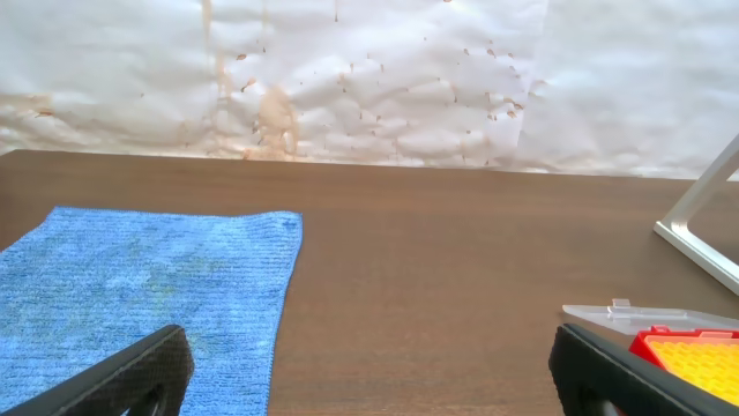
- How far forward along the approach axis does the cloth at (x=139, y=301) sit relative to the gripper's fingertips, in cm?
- Looks like 17.4cm.
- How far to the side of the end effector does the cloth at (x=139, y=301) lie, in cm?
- About 20.8cm left.
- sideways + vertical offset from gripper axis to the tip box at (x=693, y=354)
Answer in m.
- Move 0.208m right and 0.117m down.
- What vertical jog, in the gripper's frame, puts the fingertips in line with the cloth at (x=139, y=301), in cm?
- You'd move 14.5cm down.
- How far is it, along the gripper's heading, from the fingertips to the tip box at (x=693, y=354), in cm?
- Estimated 11.7cm.
